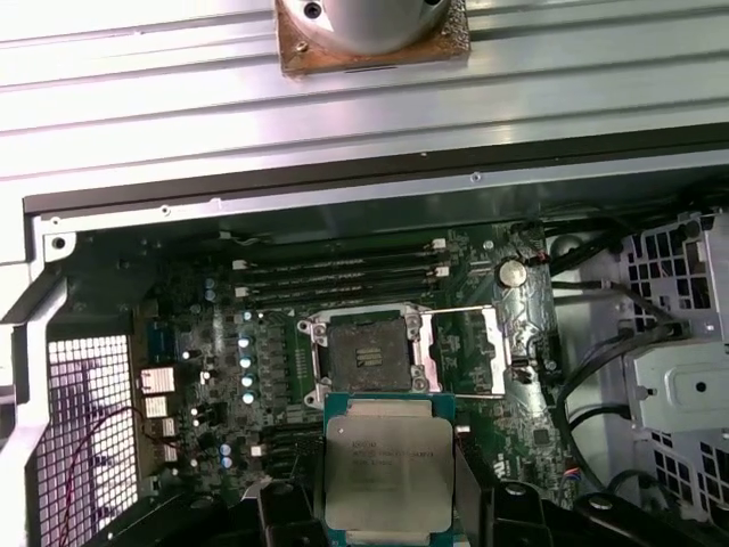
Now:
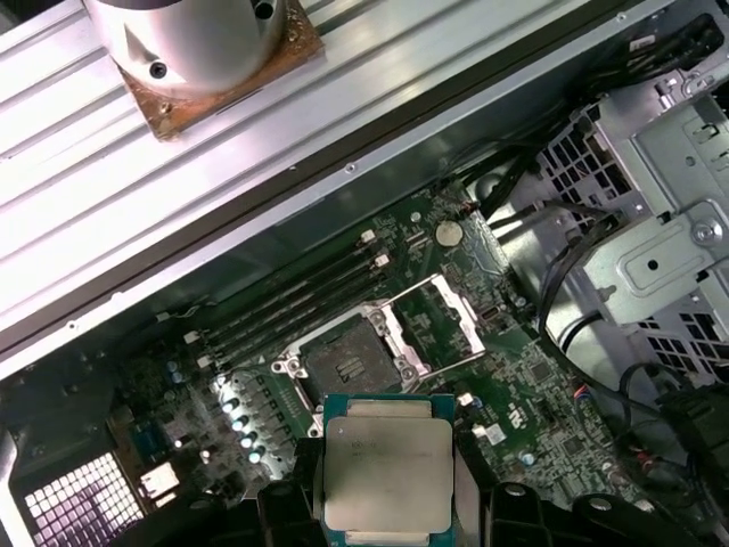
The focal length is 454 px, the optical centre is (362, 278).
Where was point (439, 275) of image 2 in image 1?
[491, 308]
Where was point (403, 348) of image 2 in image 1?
[426, 359]
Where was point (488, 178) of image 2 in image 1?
[568, 238]
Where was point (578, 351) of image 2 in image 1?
[582, 434]
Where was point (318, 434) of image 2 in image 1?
[315, 404]
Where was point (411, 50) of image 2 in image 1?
[549, 90]
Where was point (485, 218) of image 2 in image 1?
[551, 274]
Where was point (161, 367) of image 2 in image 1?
[198, 280]
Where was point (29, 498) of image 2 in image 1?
[52, 345]
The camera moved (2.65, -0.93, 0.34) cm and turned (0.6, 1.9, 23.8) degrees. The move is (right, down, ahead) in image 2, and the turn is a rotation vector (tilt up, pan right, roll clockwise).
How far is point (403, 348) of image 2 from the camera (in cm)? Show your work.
Match in image 1: (426, 359)
Lens distortion: small
Without the rotation = (426, 359) rotated by (-0.6, -1.9, -23.8) degrees = (439, 334)
Shift in x = 439 - 403 = 36 px
Pixels from centre = 439 - 362 = 77 px
Depth = (focal length * move right - pixels from centre * move ahead) / shift = (454 * 2.65 - 77 * 0.34) / 36 = (1203.1 - 26.18) / 36 = 1176.92 / 36 = 32.7 cm
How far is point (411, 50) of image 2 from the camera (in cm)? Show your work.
Match in image 1: (549, 90)
Lens distortion: small
Without the rotation = (549, 90) rotated by (-0.6, -1.9, -23.8) degrees = (442, 42)
Shift in x = 442 - 411 = 31 px
Pixels from centre = 442 - 362 = 80 px
Depth = (focal length * move right - pixels from centre * move ahead) / shift = (454 * 2.65 - 80 * 0.34) / 31 = (1203.1 - 27.2) / 31 = 1175.9 / 31 = 37.9 cm
